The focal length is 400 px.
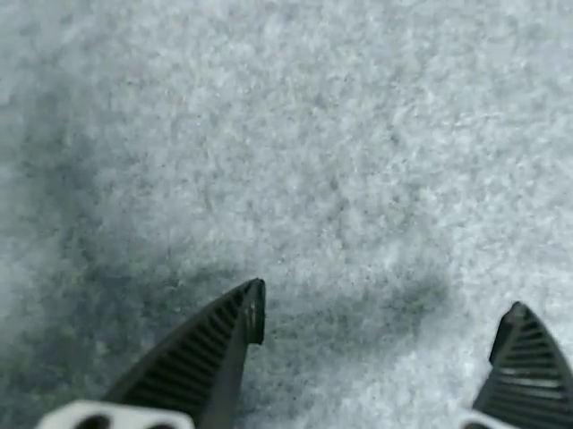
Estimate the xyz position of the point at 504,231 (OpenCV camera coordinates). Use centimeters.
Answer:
(7.0, 0.6, 13.6)

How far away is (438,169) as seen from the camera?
140 mm

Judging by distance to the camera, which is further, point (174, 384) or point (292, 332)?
point (292, 332)

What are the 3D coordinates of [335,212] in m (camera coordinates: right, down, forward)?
(0.014, -0.001, 0.141)

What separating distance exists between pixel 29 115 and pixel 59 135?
1.5 centimetres

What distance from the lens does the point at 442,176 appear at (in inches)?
5.51

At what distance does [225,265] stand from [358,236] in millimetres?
47

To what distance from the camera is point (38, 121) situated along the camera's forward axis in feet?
0.49

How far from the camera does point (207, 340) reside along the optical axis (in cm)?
9.7

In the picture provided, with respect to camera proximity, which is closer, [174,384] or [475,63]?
[174,384]

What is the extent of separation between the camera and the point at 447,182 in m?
0.14

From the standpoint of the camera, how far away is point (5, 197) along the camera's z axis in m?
0.15

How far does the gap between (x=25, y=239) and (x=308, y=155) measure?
10.6 cm

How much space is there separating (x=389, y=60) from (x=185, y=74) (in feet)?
0.24

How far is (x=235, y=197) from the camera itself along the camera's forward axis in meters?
0.14

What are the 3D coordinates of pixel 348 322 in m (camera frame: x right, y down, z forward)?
(0.018, 0.036, 0.135)

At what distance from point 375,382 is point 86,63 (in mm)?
154

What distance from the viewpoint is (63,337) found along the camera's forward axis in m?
0.14

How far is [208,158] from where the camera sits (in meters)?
0.15

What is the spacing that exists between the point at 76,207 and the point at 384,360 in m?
0.12
